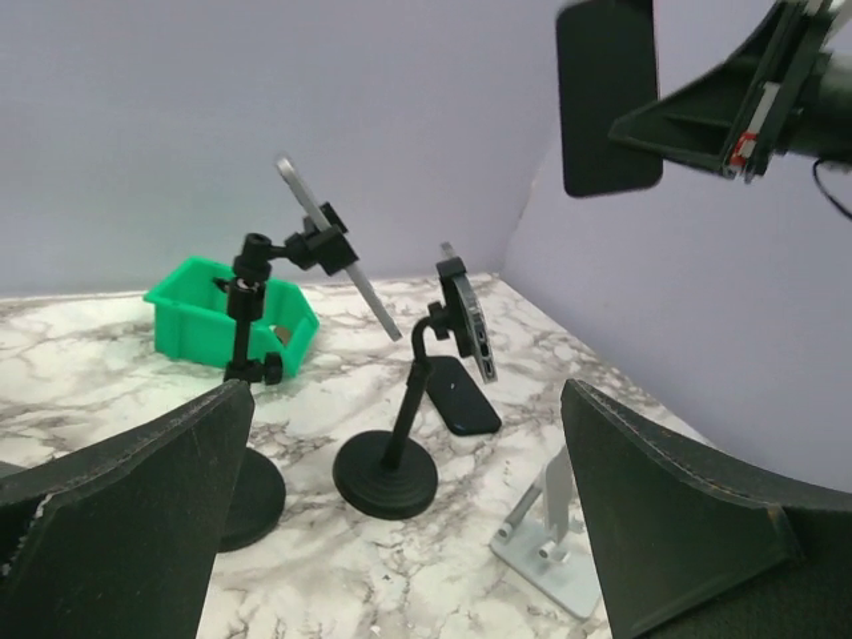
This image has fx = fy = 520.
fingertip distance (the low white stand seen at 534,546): 18 inches
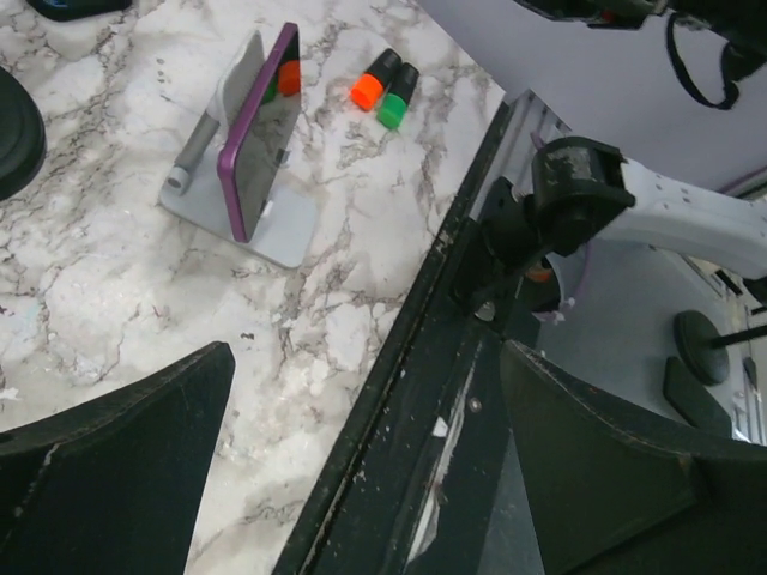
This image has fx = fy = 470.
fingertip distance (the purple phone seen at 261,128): 7 inches
